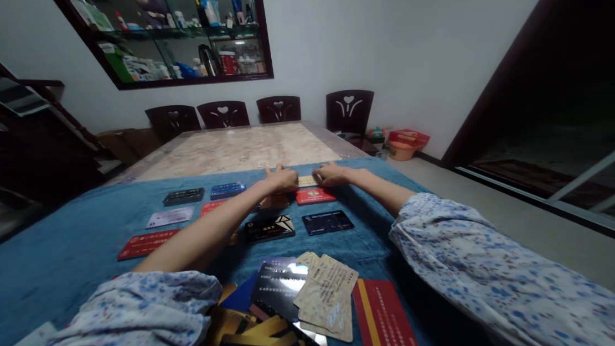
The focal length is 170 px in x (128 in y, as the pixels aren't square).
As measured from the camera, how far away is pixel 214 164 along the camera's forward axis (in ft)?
2.039

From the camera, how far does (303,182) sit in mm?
468

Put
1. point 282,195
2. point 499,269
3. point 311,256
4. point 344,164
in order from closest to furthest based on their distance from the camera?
point 499,269 < point 311,256 < point 282,195 < point 344,164

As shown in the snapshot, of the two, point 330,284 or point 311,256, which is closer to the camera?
point 330,284

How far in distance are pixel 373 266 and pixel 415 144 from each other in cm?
211.2

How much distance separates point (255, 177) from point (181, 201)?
0.201 m

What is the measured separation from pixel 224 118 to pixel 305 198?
1.578 meters

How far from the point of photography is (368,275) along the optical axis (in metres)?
0.253

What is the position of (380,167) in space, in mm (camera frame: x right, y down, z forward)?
(212, -20, 547)

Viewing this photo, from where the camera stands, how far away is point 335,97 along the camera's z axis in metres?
1.617

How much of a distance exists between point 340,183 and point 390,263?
0.617 ft

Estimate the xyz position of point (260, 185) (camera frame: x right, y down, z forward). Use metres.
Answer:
(-0.085, 0.031, 0.304)

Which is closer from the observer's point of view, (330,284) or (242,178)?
(330,284)

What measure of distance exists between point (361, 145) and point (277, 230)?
1.740 m

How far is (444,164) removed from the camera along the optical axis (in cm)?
196.1

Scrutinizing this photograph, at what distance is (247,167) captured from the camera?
577 mm

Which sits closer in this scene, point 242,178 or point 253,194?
point 253,194

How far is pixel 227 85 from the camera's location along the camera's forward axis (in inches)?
57.38

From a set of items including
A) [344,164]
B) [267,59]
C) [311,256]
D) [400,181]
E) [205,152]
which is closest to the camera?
[311,256]

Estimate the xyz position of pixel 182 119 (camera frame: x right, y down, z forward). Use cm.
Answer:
(-115.3, -66.1, 147.9)

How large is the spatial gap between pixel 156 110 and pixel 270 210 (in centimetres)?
186.6

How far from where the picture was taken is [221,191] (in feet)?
1.382

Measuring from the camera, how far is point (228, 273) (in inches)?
9.58
